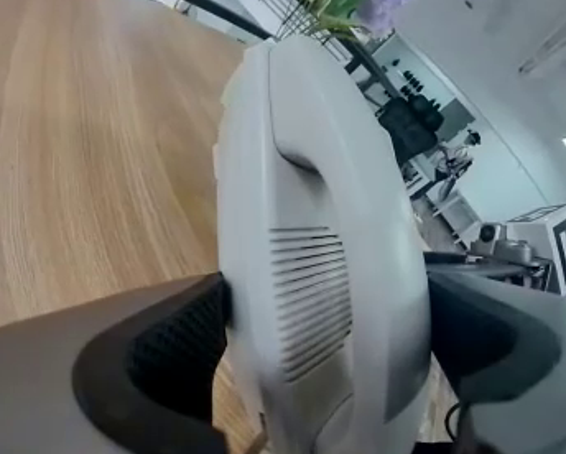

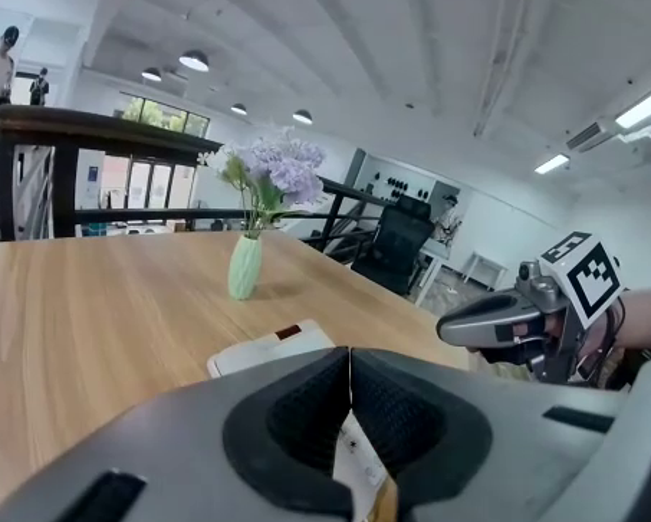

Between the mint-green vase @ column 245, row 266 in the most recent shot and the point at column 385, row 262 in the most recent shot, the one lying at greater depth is the point at column 385, row 262 in the most recent shot.
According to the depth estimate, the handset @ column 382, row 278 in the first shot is 0.07 metres from the camera.
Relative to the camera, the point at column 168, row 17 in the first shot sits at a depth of 0.37 metres.
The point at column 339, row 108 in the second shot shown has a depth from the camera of 5.06 metres.
